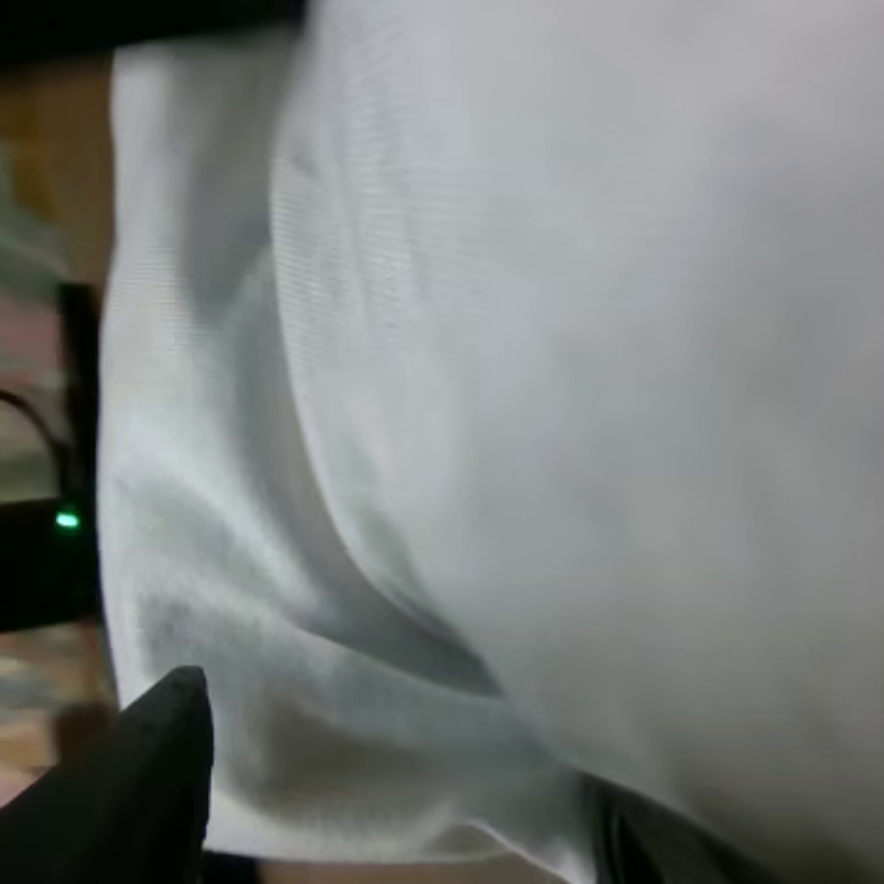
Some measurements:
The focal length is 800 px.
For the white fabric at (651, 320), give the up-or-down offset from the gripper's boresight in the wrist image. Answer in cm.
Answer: up 4.9
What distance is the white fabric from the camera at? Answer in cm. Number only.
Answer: 7.7
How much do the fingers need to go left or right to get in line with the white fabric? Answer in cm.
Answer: right 2.4
